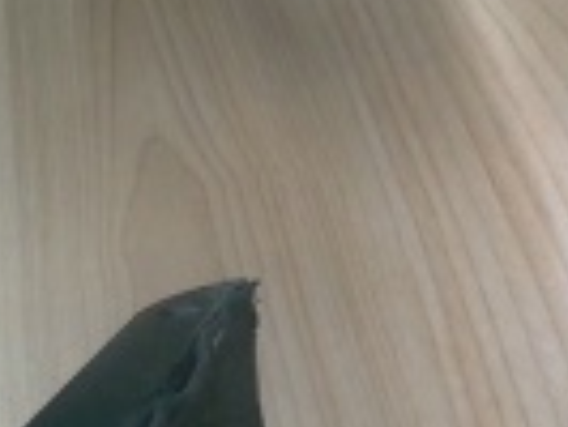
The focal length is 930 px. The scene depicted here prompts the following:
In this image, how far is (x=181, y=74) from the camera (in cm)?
26.0

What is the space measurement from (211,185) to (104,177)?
3.0 centimetres

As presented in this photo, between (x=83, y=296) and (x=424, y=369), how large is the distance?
85 millimetres

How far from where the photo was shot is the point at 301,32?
255 millimetres

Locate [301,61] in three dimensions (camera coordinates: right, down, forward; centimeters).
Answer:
(0.6, -3.9, 24.9)

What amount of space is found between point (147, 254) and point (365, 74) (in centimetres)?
6.9

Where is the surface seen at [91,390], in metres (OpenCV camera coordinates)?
(-0.015, 0.015, 0.081)

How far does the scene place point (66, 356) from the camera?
0.727 ft

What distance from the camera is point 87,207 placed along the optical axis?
245 mm

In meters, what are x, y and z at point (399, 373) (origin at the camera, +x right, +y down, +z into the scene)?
(0.024, 0.033, 0.191)

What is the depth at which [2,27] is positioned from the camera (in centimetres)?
29.4

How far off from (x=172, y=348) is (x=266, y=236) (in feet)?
0.439

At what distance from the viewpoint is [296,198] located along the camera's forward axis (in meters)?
0.224

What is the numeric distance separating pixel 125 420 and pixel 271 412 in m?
0.125

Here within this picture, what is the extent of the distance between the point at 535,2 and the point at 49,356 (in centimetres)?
14.5

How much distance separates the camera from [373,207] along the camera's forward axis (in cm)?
21.6

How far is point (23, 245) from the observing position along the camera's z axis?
24.4cm

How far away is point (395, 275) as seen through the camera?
0.204 meters
